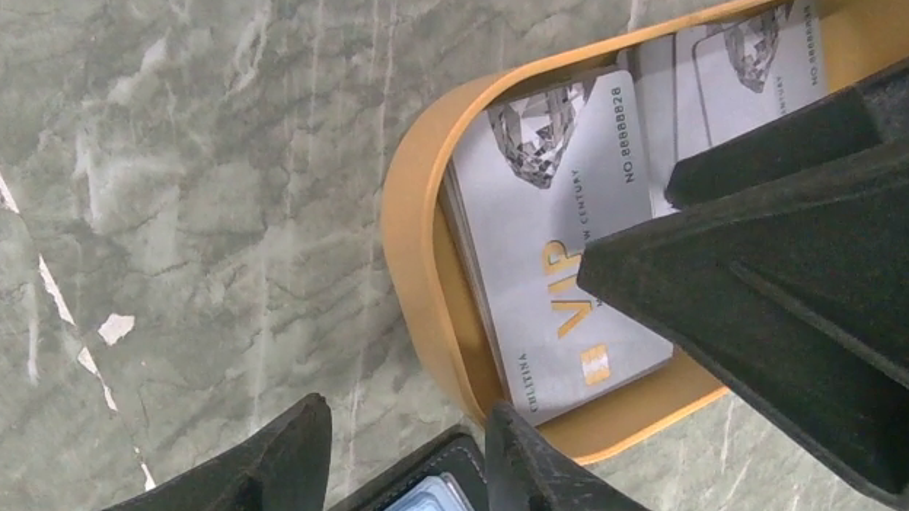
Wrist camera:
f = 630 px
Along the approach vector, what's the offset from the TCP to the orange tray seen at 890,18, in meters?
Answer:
~0.119 m
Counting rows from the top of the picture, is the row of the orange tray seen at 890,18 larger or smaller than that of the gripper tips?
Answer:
smaller
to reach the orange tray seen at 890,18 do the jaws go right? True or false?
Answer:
true
